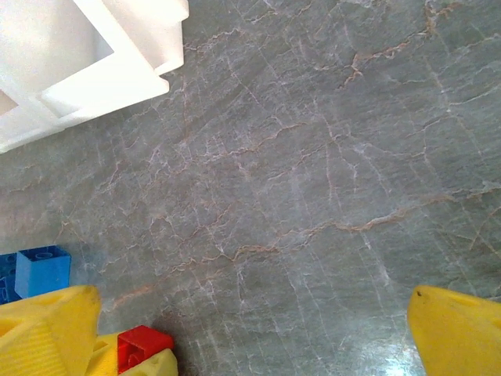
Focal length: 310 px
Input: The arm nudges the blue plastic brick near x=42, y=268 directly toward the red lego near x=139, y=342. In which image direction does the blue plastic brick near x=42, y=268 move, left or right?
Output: Right
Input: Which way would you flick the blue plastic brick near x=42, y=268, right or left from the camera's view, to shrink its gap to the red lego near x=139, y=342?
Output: Right
